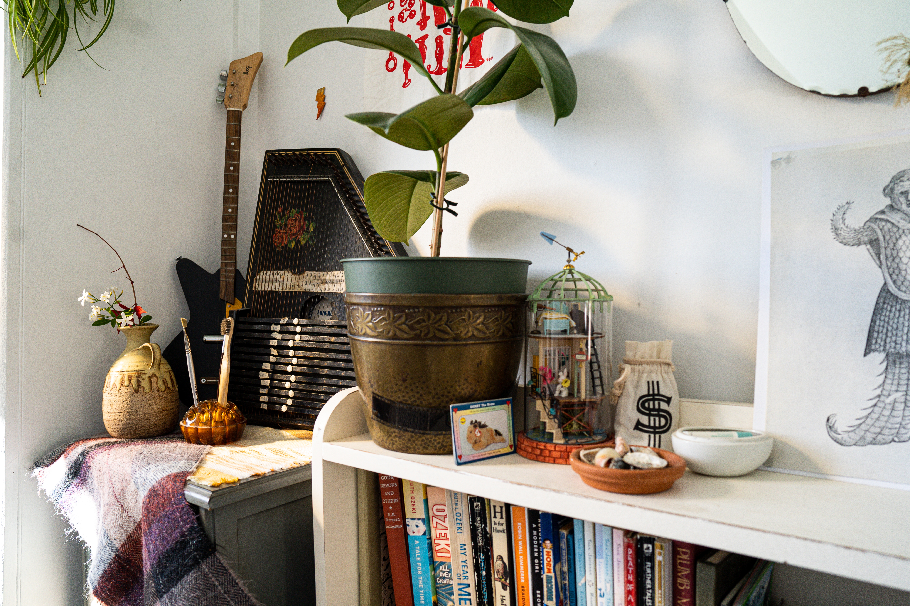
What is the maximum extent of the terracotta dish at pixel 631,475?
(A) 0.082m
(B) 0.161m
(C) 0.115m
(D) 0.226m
C

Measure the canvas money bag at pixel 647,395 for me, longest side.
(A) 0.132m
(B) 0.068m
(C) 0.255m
A

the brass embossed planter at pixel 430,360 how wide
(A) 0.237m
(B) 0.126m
A

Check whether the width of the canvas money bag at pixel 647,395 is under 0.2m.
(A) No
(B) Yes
B

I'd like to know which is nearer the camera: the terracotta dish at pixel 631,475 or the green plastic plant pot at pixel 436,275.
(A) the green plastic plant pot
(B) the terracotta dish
B

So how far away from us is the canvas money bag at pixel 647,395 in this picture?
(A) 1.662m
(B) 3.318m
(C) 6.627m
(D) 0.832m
D

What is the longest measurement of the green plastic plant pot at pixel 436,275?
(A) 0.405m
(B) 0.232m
B

